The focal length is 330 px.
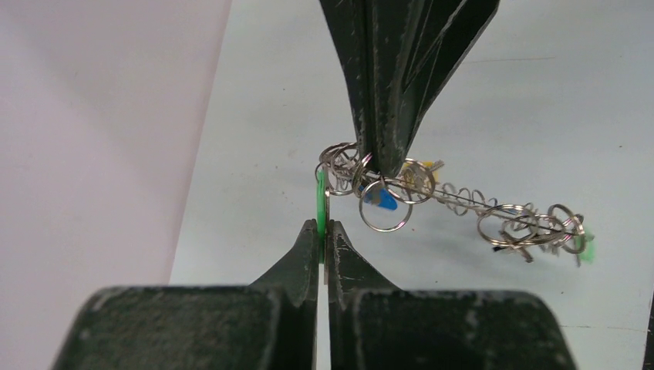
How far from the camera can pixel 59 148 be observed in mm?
521

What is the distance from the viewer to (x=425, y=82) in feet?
0.418

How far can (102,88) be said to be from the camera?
552mm

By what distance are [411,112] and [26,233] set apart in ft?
2.067

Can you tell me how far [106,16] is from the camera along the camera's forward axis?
0.542 metres

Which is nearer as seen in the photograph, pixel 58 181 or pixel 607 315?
pixel 607 315

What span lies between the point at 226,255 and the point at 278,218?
0.139m

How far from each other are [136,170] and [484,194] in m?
0.585

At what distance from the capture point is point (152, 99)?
2.018 ft

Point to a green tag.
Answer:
(321, 199)

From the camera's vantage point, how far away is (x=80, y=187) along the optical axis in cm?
54.8

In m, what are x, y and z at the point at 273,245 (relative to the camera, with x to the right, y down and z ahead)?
(-0.087, 0.094, 0.519)

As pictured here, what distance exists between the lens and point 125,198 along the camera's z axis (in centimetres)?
60.4

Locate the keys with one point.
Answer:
(379, 202)

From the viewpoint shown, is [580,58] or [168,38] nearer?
[580,58]

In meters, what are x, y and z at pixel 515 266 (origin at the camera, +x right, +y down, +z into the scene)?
(0.181, 0.079, 0.320)

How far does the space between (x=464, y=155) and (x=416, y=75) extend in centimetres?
27.1

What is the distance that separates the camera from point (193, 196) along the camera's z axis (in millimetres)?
674

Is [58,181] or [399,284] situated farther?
[58,181]
